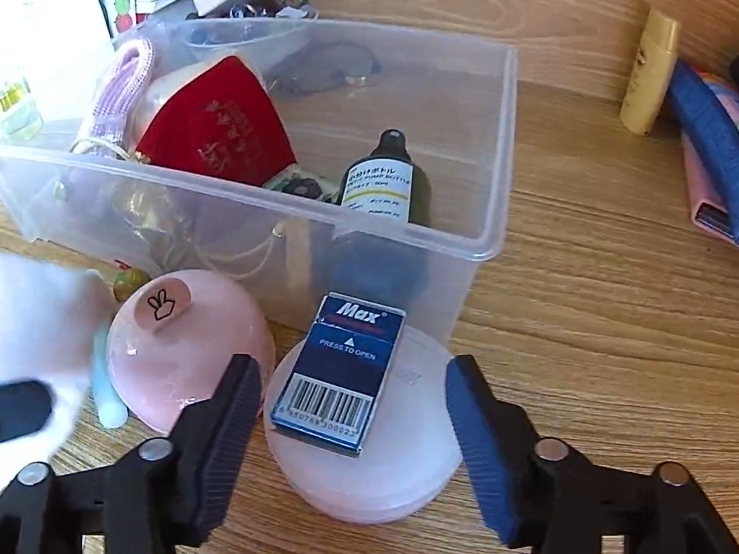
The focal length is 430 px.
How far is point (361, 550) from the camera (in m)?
0.117
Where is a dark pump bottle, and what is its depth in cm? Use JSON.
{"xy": [386, 179], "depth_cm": 17.1}
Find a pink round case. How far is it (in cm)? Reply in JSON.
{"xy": [400, 460], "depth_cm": 11.0}
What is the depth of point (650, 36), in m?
0.228
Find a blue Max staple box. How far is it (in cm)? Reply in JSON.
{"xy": [340, 376], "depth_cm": 12.2}
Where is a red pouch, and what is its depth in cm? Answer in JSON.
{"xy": [217, 130], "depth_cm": 18.7}
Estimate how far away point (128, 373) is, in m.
0.125
